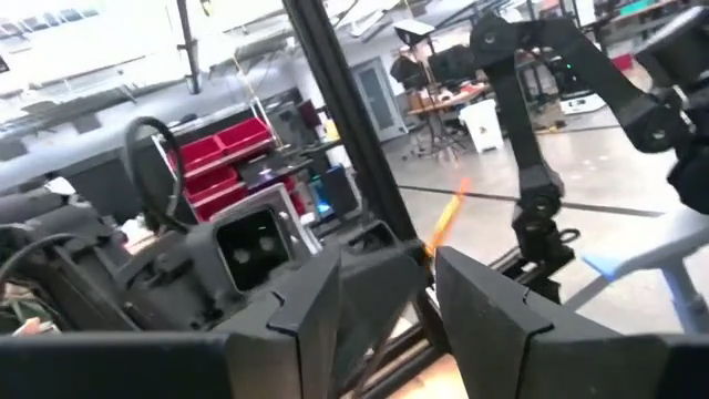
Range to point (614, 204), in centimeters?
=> Around 239.7 centimeters.
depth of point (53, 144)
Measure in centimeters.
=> Around 401.9 centimeters.
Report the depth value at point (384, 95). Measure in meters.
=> Around 5.392 meters.
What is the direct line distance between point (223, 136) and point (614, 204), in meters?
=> Around 3.357 meters.
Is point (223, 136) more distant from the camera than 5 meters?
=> No.
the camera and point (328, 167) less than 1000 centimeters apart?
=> Yes.
